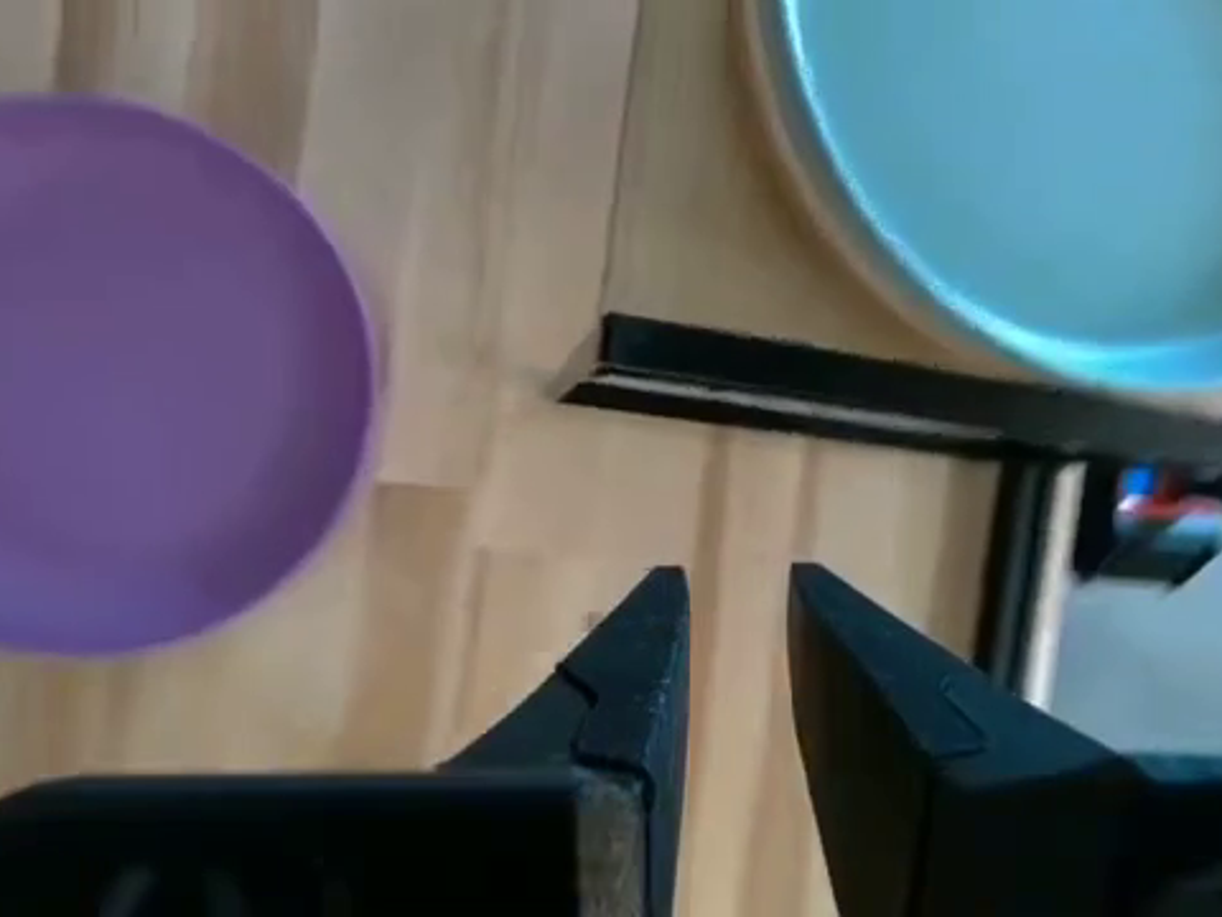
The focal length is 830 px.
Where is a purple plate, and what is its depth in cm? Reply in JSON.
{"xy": [77, 370], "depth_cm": 30.5}
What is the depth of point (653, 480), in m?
0.356
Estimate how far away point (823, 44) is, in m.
0.185
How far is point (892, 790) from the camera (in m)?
0.070
